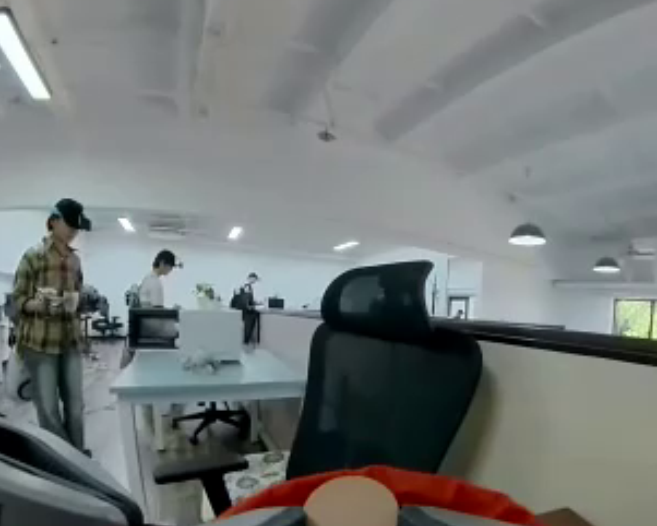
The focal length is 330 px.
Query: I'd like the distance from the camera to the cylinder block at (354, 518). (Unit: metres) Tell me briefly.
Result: 0.09 m from the camera.
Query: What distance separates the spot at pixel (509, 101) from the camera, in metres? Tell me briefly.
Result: Somewhere near 3.46 m.
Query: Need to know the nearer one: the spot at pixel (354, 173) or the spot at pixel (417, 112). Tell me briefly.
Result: Should be the spot at pixel (417, 112).
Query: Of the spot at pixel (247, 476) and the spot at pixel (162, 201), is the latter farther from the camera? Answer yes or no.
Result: Yes
